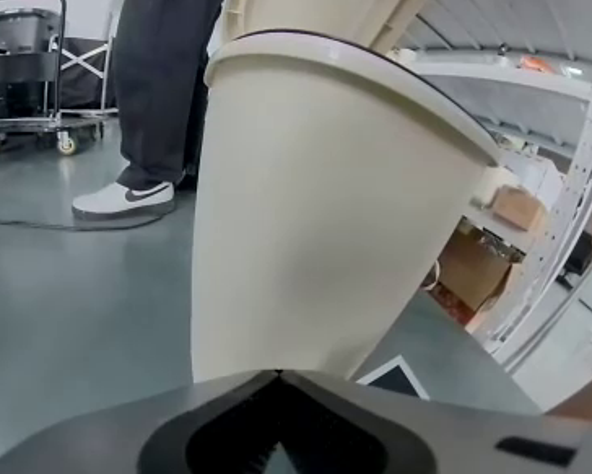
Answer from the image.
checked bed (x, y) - not in this picture
bin wall visible - true
